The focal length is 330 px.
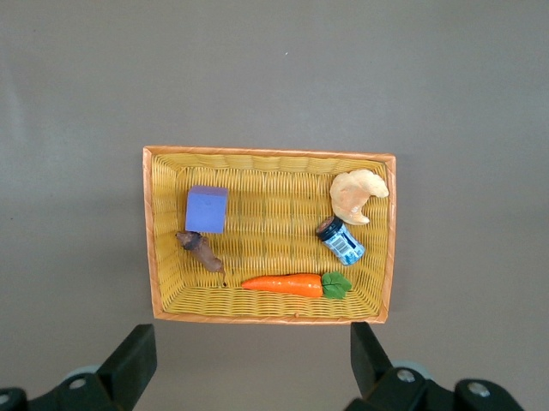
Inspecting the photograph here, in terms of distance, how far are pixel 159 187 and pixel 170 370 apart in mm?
357

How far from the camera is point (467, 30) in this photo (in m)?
0.554

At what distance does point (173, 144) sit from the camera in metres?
0.568

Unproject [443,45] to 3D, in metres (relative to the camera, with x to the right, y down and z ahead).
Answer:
(0.282, -0.273, 0.557)

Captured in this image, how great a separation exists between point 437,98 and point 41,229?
73.1cm

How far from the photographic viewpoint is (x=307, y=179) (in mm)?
578

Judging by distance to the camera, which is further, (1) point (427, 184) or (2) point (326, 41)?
(1) point (427, 184)

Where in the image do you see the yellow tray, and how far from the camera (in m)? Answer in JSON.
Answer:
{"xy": [265, 235], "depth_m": 0.592}

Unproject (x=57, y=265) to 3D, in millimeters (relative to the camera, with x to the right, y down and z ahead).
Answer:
(-395, 106, 592)

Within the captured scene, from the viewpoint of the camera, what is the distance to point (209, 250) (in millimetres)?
550

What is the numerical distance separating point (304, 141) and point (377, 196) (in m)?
0.153

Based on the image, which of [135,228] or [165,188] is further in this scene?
[135,228]

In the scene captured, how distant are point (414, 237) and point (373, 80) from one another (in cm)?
28.9

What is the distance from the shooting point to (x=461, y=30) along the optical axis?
0.554 metres

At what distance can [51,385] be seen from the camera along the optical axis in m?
0.625

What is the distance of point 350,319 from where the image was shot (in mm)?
561

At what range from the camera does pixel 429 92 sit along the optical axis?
0.567 meters

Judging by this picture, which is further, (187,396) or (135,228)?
(187,396)
